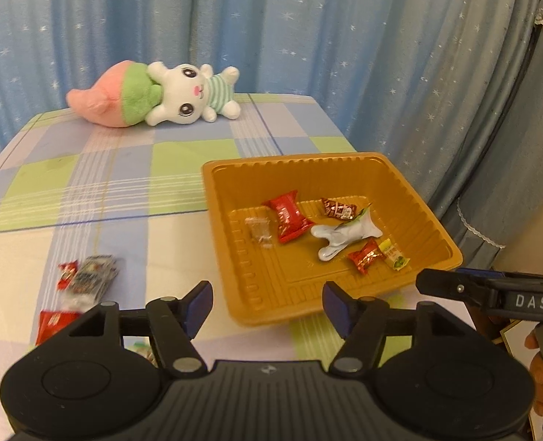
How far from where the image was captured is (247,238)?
0.339 metres

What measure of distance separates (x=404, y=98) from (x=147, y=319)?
3.072 ft

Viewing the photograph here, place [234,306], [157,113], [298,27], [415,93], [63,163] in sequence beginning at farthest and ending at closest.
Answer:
[415,93] > [298,27] > [157,113] > [63,163] > [234,306]

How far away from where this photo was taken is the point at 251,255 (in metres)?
0.321

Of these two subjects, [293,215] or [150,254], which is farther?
[293,215]

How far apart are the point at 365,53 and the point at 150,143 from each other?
0.710 m

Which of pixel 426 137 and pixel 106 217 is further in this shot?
pixel 426 137

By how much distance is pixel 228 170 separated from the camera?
0.338 meters

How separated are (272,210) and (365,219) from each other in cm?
12.6

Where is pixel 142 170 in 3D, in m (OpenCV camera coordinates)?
(-0.207, -0.081, 0.401)

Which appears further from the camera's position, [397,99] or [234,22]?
[397,99]

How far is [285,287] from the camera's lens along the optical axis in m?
0.299

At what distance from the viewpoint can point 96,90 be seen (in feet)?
1.266

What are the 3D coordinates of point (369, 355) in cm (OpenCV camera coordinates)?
(2.6, 3.6, 6.3)

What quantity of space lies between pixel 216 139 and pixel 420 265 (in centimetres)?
39.8

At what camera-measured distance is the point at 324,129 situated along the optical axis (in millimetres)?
566

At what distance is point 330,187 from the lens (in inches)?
15.61

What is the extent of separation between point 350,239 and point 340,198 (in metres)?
0.097

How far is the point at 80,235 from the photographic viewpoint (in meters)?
0.301

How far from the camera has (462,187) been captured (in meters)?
1.106

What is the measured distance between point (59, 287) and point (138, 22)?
0.702 metres

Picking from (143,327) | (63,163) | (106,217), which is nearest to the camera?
(143,327)

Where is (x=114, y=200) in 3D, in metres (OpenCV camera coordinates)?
(-0.226, -0.029, 0.350)
